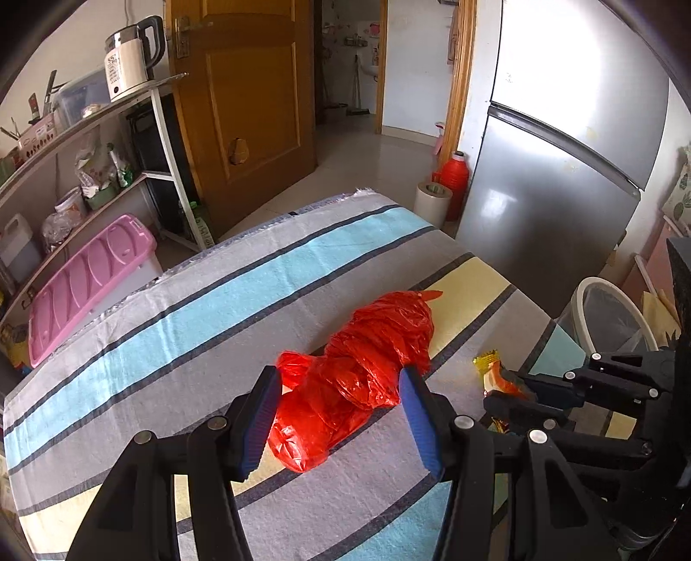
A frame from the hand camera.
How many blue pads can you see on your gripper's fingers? Two blue pads
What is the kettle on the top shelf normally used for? It is normally used for boiling water.
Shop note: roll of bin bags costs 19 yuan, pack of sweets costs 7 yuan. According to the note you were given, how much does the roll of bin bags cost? 19 yuan
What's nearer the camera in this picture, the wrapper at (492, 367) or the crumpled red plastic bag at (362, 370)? crumpled red plastic bag
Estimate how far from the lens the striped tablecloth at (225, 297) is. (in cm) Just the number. 19.5
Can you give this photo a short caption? Red plastic bag on striped cloth
